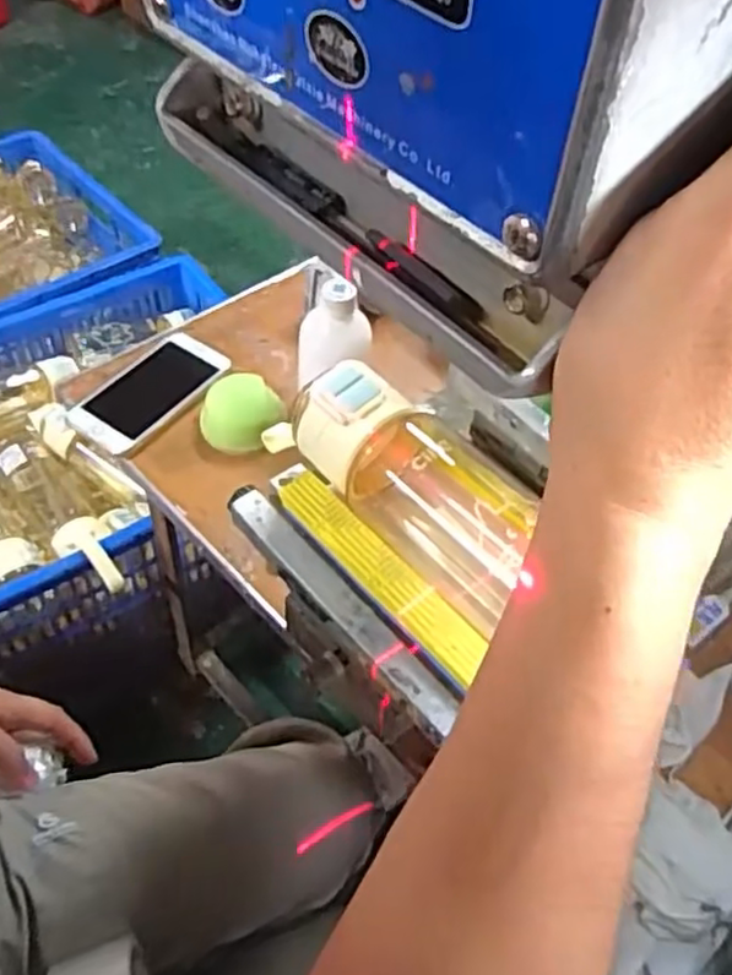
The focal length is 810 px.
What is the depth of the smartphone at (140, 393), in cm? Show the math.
Edge pixels: (88, 437), (209, 346)
True size across the line of sight ≈ 14.8 cm
Size in pixels = √((209 - 88)² + (437 - 346)²) = 151 px
Distance from the camera = focal length · true size / size in pixels = 810 · 14.8 / 151 = 79.4 cm
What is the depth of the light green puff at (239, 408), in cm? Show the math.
Edge pixels: (197, 413), (287, 413)
True size across the line of sight ≈ 8.5 cm
Size in pixels = 287 - 197 = 90 px
Distance from the camera = focal length · true size / size in pixels = 810 · 8.5 / 90 = 76.5 cm
